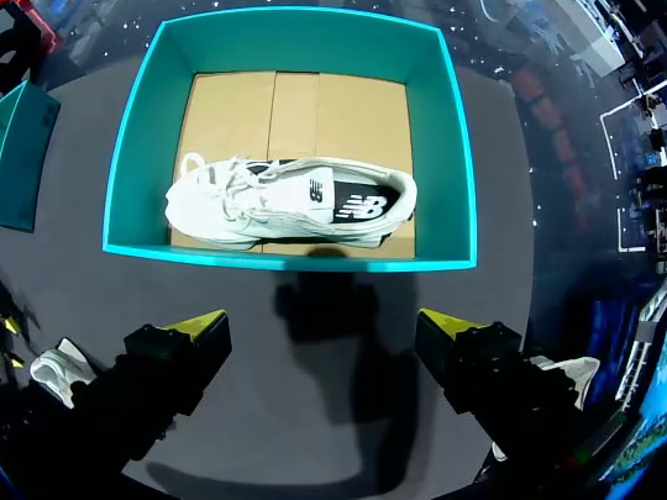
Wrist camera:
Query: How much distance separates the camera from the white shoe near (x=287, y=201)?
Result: The estimated depth of the white shoe near (x=287, y=201) from the camera is 242 mm.
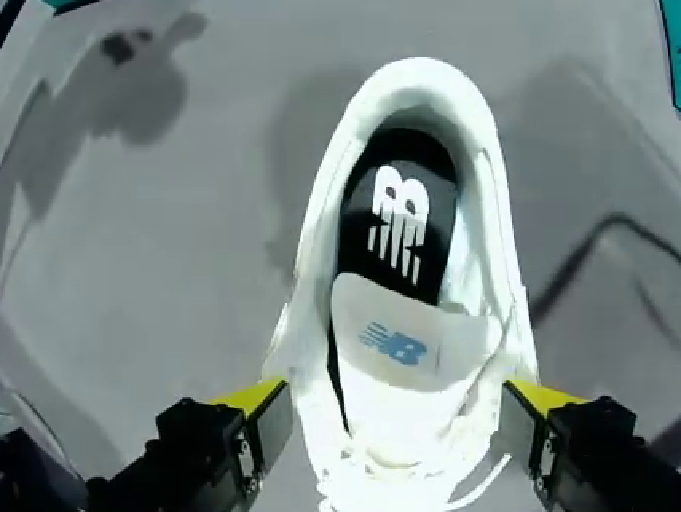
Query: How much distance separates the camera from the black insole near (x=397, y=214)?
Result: The estimated depth of the black insole near (x=397, y=214) from the camera is 168 mm.
